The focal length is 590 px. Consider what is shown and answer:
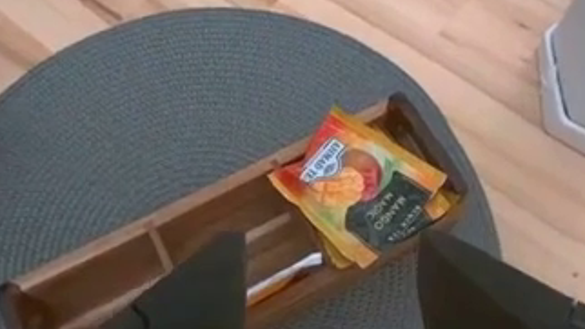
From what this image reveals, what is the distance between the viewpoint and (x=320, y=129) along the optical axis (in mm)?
334

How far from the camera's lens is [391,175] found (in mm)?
316

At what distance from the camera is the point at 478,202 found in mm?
376

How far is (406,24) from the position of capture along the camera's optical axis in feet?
1.42

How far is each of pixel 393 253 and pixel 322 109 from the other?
130 mm

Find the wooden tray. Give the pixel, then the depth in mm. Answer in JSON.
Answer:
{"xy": [160, 251], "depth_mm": 320}

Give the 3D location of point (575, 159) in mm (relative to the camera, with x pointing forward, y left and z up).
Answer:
(389, -185, 4)

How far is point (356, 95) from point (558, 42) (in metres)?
0.13

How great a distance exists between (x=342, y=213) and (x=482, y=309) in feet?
0.74

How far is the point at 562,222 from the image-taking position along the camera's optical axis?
0.37 m

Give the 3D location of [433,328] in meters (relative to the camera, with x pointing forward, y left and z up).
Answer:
(0.101, -0.024, -0.028)

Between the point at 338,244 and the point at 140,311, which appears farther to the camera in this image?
the point at 338,244

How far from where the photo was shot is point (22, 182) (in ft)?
1.26

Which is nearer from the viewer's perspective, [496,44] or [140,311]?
[140,311]

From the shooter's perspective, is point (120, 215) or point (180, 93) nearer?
point (120, 215)

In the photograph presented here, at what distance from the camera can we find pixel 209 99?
407 mm

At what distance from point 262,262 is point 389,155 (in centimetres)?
10.0

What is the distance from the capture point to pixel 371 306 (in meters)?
0.35
